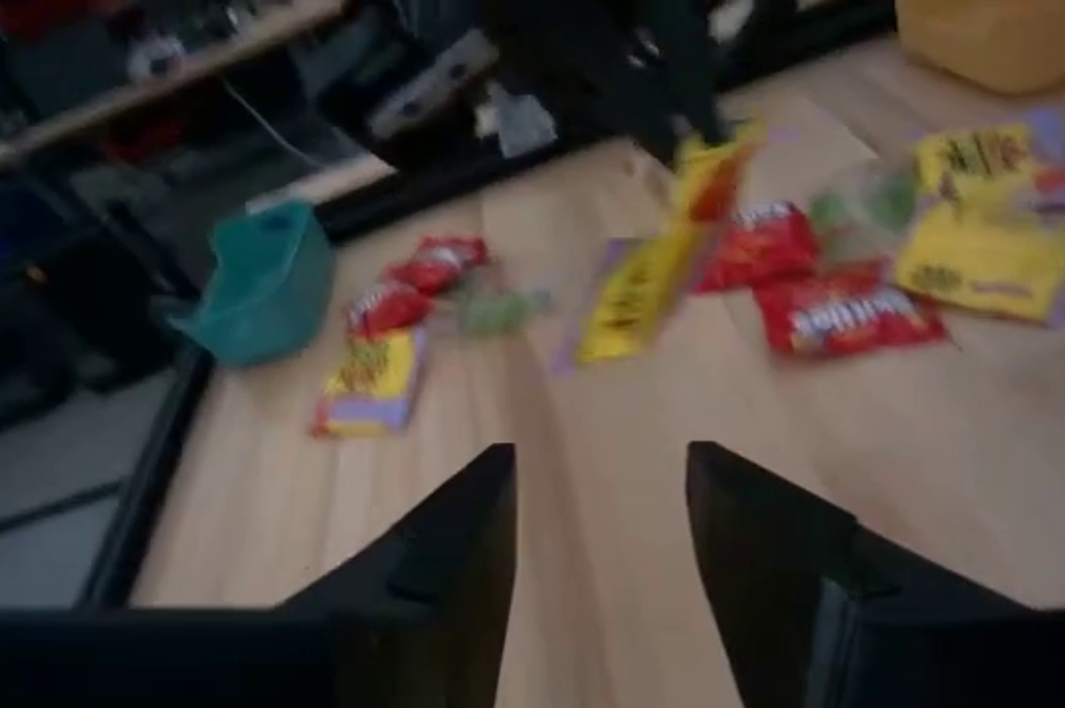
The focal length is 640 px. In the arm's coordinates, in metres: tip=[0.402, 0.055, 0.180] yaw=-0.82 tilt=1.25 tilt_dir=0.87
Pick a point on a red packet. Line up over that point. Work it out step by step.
Red packet: pixel (761, 250)
Spot straight below the gripper: below the image
Offset right in the image: about 0.079 m
Offset up in the image: about 0.260 m
Image right, in the arm's axes = (cos(yaw), sin(yaw)) = (cos(-0.82), sin(-0.82)) = (0.682, -0.731)
Image up, in the arm's axes = (-sin(yaw), cos(yaw)) = (0.731, 0.682)
Move = offset right * image right + offset up * image up = 0.079 * (0.682, -0.731) + 0.260 * (0.731, 0.682) = (0.244, 0.120) m
Target = tip + move = (0.402, 0.055) + (0.244, 0.120) = (0.646, 0.175) m
Distance to move = sqrt(0.244^2 + 0.120^2) = 0.272 m
Lined up already (within 0.02 m)? 0.272 >= 0.02, so no
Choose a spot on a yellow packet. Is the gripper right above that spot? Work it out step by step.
Yellow packet: pixel (990, 260)
Spot straight below the gripper: below the image
Offset right in the image: about 0.181 m
Offset up in the image: about 0.211 m
Image right, in the arm's axes = (cos(yaw), sin(yaw)) = (cos(-0.82), sin(-0.82)) = (0.682, -0.731)
Image up, in the arm's axes = (-sin(yaw), cos(yaw)) = (0.731, 0.682)
Move = offset right * image right + offset up * image up = 0.181 * (0.682, -0.731) + 0.211 * (0.731, 0.682) = (0.278, 0.012) m
Target = tip + move = (0.402, 0.055) + (0.278, 0.012) = (0.680, 0.067) m
Distance to move = sqrt(0.278^2 + 0.012^2) = 0.278 m
Lined up (within 0.02 m)? 0.278 >= 0.02, so no
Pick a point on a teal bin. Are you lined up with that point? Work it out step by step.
Teal bin: pixel (256, 319)
Spot straight below the gripper: below the image
Offset right in the image: about -0.271 m
Offset up in the image: about 0.314 m
Image right, in the arm's axes = (cos(yaw), sin(yaw)) = (cos(-0.82), sin(-0.82)) = (0.682, -0.731)
Image up, in the arm's axes = (-sin(yaw), cos(yaw)) = (0.731, 0.682)
Move = offset right * image right + offset up * image up = -0.271 * (0.682, -0.731) + 0.314 * (0.731, 0.682) = (0.045, 0.412) m
Target = tip + move = (0.402, 0.055) + (0.045, 0.412) = (0.447, 0.467) m
Distance to move = sqrt(0.045^2 + 0.412^2) = 0.414 m
Lined up (within 0.02 m)? 0.414 >= 0.02, so no
